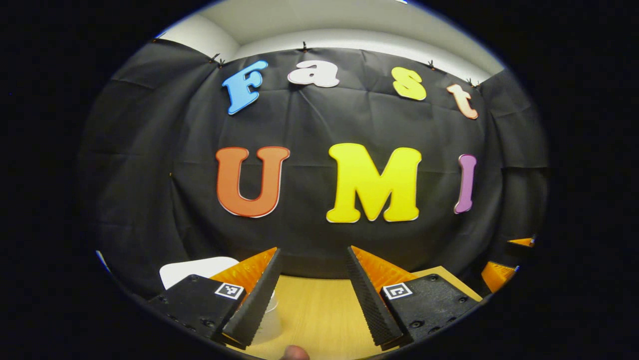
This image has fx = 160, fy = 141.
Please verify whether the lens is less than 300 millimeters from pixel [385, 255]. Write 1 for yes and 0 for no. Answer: 0
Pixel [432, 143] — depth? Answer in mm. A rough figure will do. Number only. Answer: 495
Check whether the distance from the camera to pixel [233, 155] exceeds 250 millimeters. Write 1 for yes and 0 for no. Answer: 1
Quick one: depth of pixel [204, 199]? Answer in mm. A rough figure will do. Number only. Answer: 550
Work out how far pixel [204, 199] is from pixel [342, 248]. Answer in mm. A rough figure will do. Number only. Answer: 599
